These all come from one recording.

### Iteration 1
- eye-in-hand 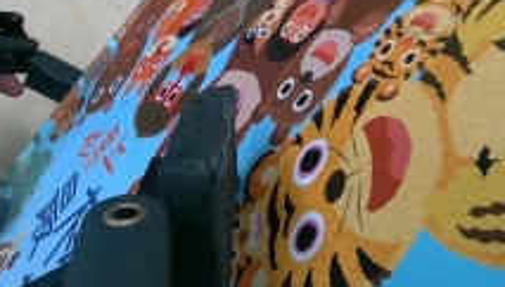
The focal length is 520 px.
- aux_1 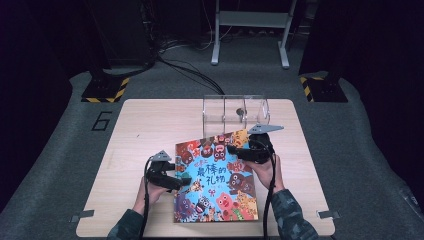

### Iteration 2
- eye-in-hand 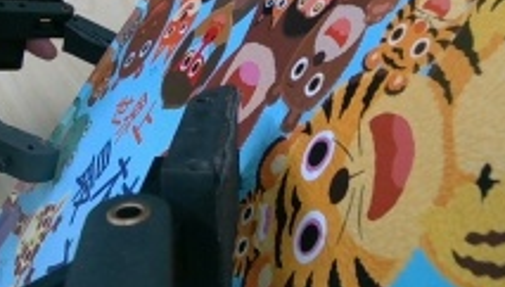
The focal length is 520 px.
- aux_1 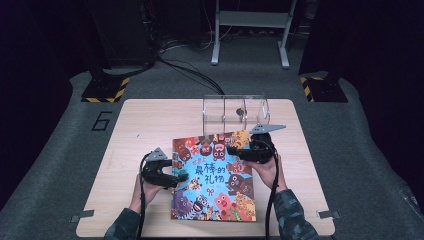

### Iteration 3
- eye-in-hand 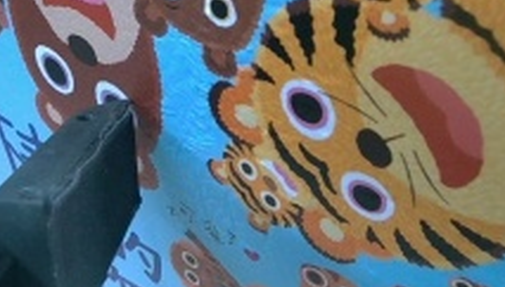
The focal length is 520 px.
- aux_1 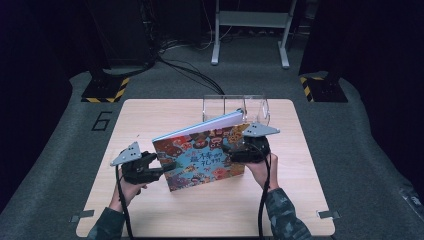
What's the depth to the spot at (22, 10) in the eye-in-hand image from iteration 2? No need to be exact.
Approx. 0.28 m

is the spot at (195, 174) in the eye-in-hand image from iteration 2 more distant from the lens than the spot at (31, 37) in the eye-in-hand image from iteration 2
No

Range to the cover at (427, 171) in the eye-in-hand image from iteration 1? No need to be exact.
Approx. 0.07 m

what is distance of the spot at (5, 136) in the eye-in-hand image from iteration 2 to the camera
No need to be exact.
Approx. 0.23 m

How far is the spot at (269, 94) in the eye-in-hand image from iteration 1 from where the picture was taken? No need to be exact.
Approx. 0.13 m

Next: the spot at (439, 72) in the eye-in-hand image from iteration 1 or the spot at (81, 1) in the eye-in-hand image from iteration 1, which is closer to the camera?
The spot at (439, 72) in the eye-in-hand image from iteration 1

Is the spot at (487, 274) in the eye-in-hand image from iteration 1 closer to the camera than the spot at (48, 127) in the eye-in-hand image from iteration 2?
Yes

